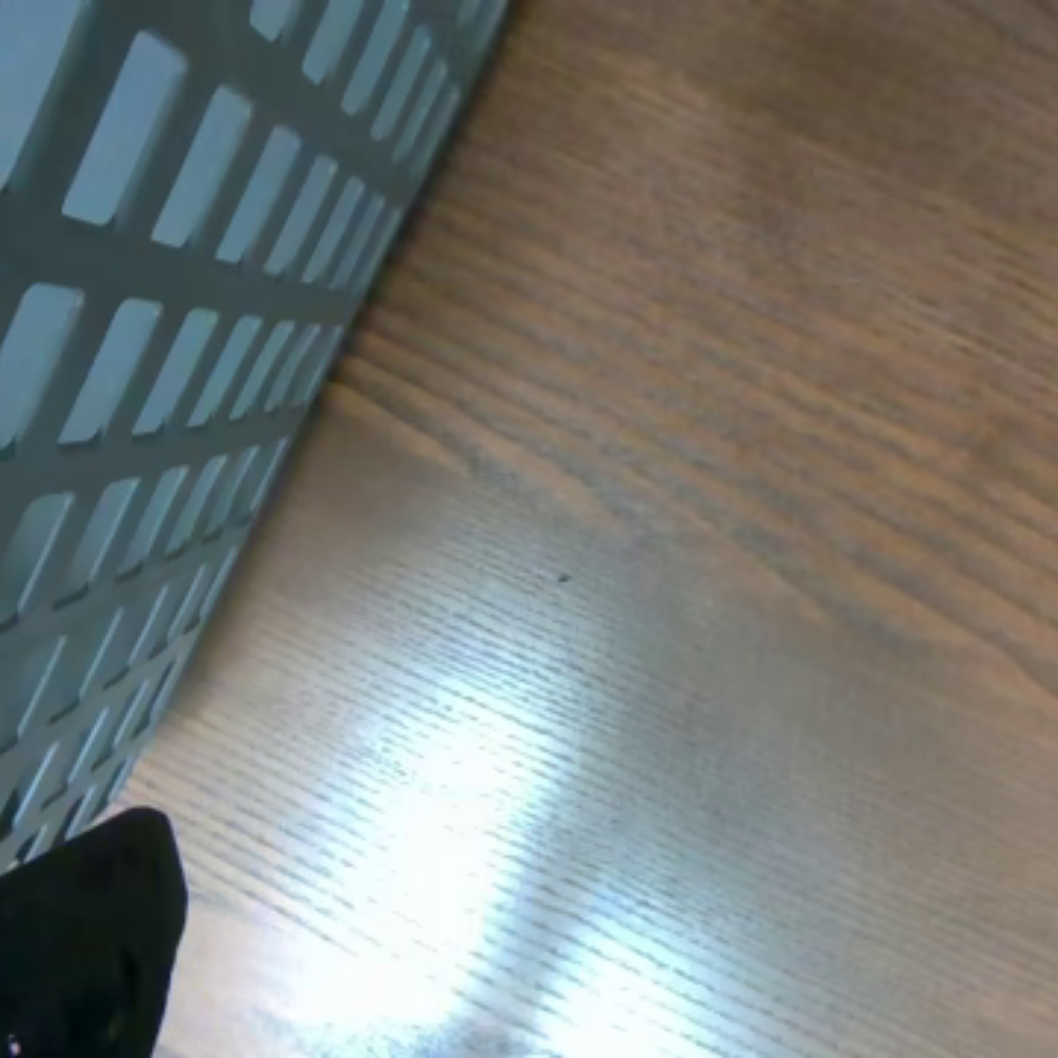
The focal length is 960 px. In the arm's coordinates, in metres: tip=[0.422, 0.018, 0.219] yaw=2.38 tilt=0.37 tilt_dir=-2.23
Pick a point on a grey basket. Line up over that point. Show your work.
Grey basket: at (48, 204)
Spot straight below the gripper: (656, 572)
Error right in the picture ≈ -0.077 m
Error up in the picture ≈ 0.073 m
Picture right, in the arm's axes = (cos(yaw), sin(yaw)) = (cos(2.38), sin(2.38)) = (-0.724, 0.690)
Picture up, in the arm's axes = (-sin(yaw), cos(yaw)) = (-0.690, -0.724)
Move = error right × picture right + error up × picture up = -0.077 × (-0.724, 0.690) + 0.073 × (-0.690, -0.724) = (0.005, -0.106) m
Target = tip + move = (0.422, 0.018) + (0.005, -0.106) = (0.427, -0.088) m
Length of the move = √(0.005² + (-0.106)²) = 0.106 m
Lined up before the move (within 0.02 m)? 0.106 ≥ 0.02, so no
